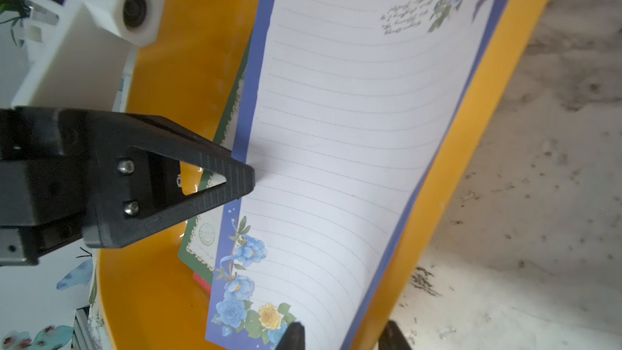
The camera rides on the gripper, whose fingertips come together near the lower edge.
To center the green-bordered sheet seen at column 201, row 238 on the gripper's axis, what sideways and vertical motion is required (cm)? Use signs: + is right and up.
[-12.4, -5.1]
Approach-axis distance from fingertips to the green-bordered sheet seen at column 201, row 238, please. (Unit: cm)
12.8
